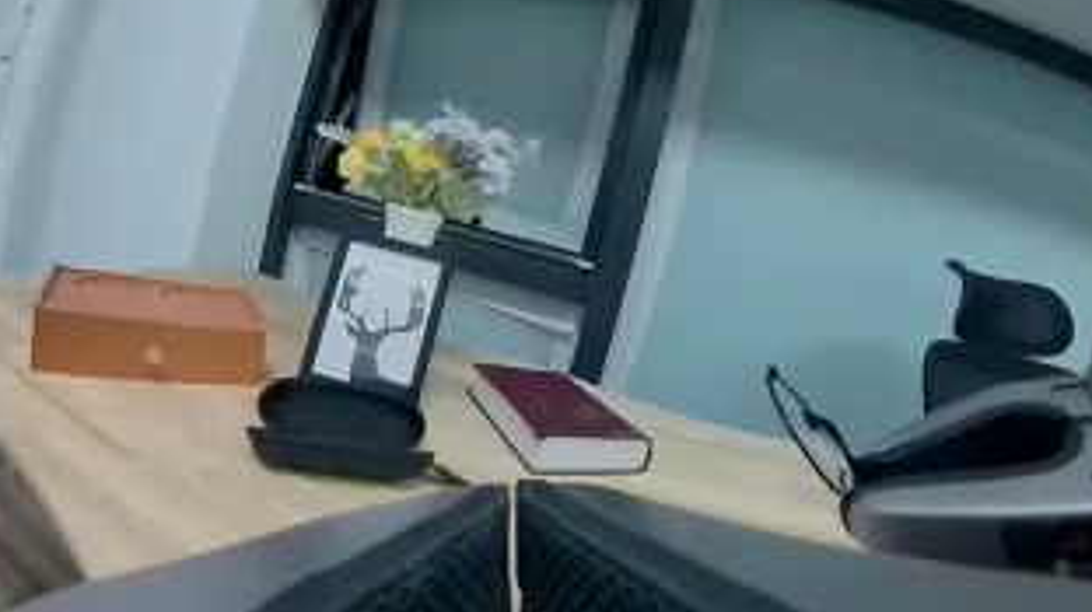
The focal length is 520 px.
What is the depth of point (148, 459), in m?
0.363
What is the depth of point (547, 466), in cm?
54.8
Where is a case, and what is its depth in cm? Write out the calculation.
Pixel: (337, 424)
Edge pixels: (259, 415), (421, 448)
Size in pixels = √((421 − 259)² + (448 − 415)²) = 165 px
True size ≈ 15.8 cm
Distance from the camera = focal length × true size ÷ size in pixels = 520 × 15.8 ÷ 165 = 49.8 cm
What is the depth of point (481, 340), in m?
1.308
